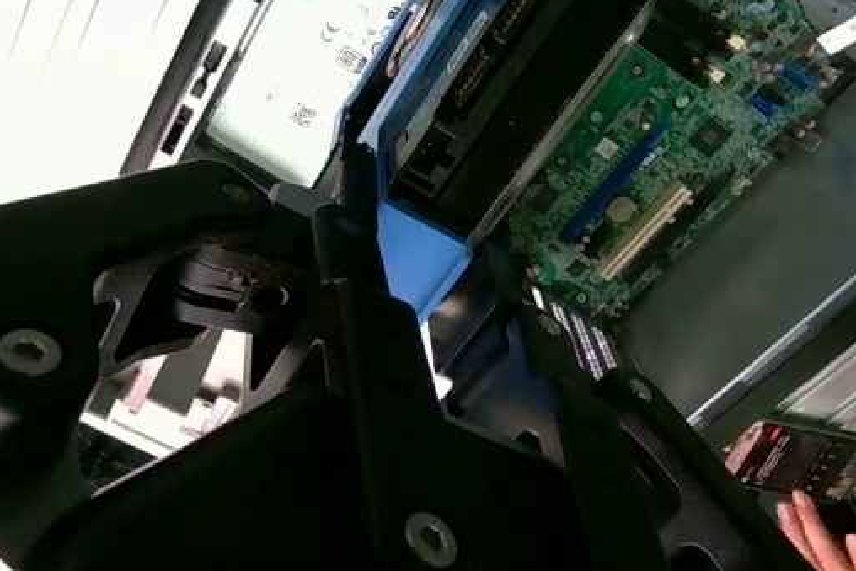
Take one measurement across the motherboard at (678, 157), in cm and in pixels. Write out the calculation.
Actual span ≈ 24.5 cm
Opposite edges: (578, 307), (784, 1)
Span in pixels = sqrt((784 - 578)^2 + (307 - 1)^2) = 369 px
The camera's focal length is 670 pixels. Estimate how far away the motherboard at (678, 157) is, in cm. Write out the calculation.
Distance = focal length * actual span / span in pixels = 670 * 24.5 / 369 = 44.5 cm
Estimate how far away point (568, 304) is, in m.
0.521
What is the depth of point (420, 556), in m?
0.063
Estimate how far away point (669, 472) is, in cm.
10.7
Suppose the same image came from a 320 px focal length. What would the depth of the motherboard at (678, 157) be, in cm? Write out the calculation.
Distance = focal length * actual span / span in pixels = 320 * 24.5 / 369 = 21.2 cm
